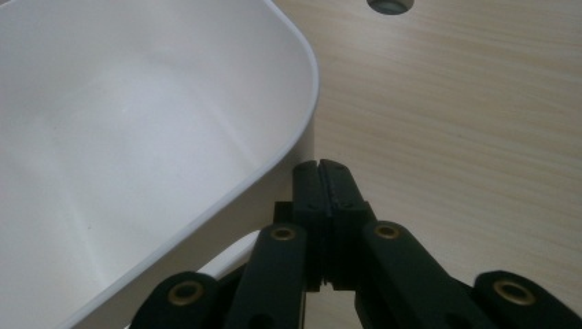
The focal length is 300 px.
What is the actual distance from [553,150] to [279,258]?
277 millimetres

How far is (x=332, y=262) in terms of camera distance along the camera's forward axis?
7.9cm

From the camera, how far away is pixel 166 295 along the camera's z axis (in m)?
0.056

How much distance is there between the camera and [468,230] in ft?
0.706

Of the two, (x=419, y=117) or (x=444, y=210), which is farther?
(x=419, y=117)

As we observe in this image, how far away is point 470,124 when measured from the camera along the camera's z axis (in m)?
0.251

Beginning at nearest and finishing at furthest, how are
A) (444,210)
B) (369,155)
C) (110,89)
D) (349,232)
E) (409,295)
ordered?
1. (409,295)
2. (349,232)
3. (444,210)
4. (369,155)
5. (110,89)

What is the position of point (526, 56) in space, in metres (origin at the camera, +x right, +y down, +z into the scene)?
(0.220, -0.100, 0.276)

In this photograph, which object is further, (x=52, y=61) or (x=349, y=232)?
(x=52, y=61)

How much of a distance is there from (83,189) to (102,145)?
40mm

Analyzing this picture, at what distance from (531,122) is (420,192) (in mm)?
118

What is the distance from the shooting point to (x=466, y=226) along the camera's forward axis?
0.217 metres

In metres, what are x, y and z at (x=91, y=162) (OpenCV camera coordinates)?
(-0.170, -0.002, 0.252)

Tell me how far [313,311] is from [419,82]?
21.4 centimetres

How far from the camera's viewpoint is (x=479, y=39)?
11.38 inches

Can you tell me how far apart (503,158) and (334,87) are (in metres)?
0.151

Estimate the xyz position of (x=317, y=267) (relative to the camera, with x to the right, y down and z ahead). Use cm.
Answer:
(0.7, 2.7, 7.9)

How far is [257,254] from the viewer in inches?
2.48

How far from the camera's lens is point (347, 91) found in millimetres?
273

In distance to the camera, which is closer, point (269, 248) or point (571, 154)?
point (269, 248)

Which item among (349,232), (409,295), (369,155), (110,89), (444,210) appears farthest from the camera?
(110,89)

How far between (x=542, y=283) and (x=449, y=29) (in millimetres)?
236

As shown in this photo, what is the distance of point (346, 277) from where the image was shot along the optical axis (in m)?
0.078
